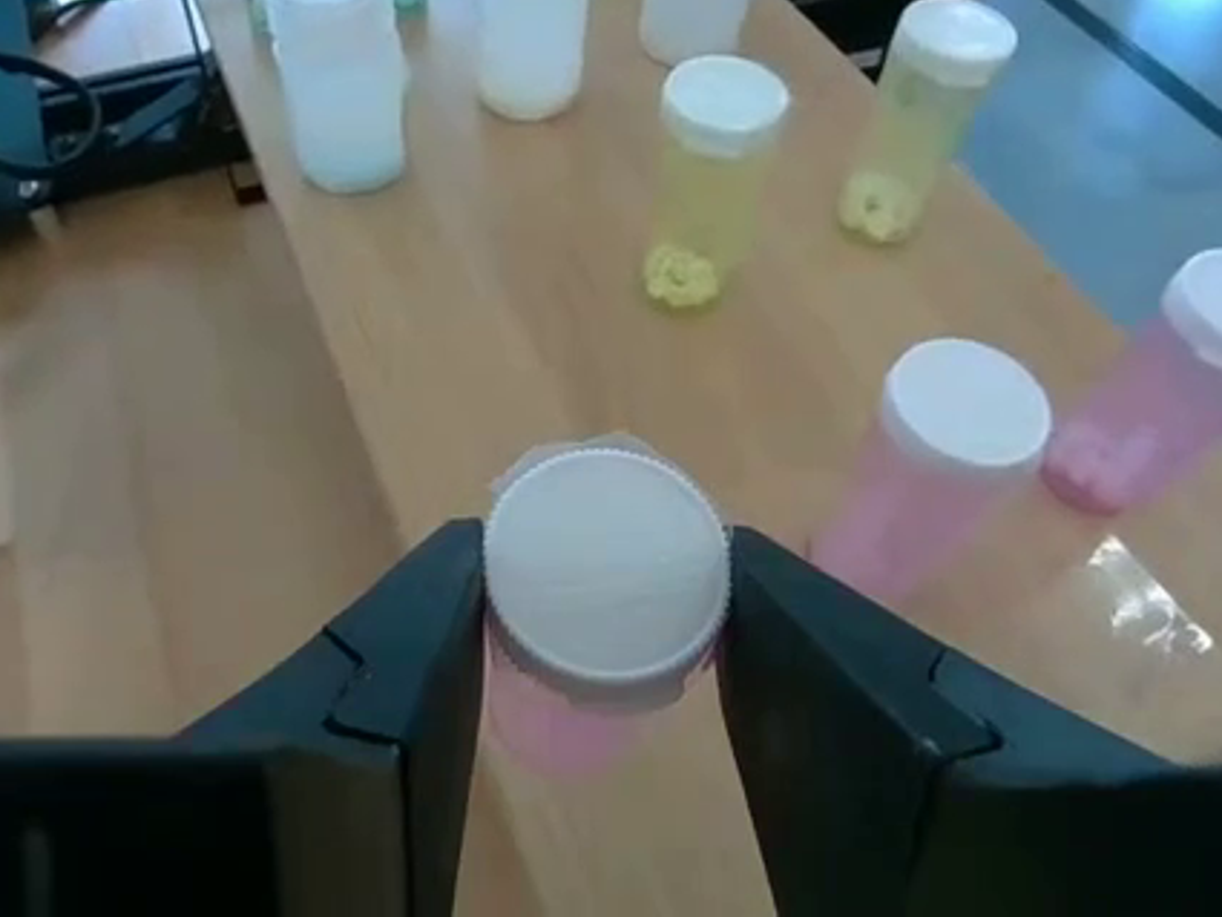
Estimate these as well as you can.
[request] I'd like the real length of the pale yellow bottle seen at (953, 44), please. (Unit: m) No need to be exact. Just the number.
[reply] 0.06
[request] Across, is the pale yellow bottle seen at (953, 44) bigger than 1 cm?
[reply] Yes
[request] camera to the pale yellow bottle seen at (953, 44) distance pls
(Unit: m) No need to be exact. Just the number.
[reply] 0.22
